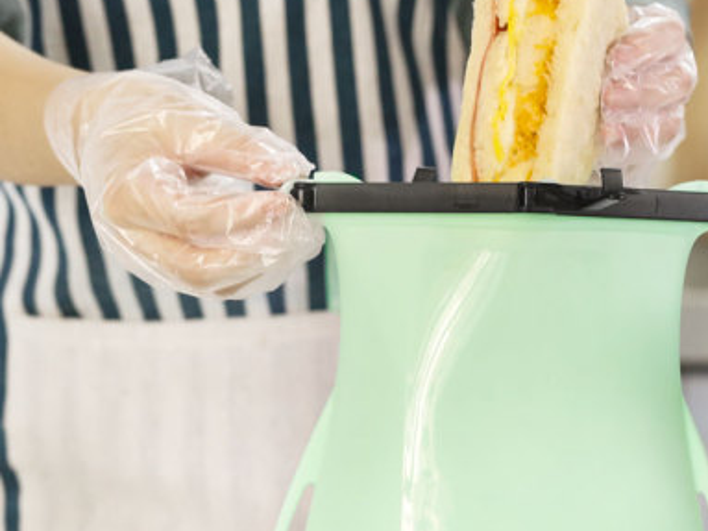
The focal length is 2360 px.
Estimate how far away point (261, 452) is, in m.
1.346
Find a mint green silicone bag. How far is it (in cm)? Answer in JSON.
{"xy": [509, 433], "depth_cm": 98.1}
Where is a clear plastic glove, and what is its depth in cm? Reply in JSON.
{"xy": [182, 178], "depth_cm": 103.4}
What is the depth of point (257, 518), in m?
1.342
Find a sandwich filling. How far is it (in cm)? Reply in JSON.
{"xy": [520, 56], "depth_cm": 103.2}
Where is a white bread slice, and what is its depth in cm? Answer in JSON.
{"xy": [538, 45], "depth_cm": 103.2}
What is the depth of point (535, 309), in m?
0.985
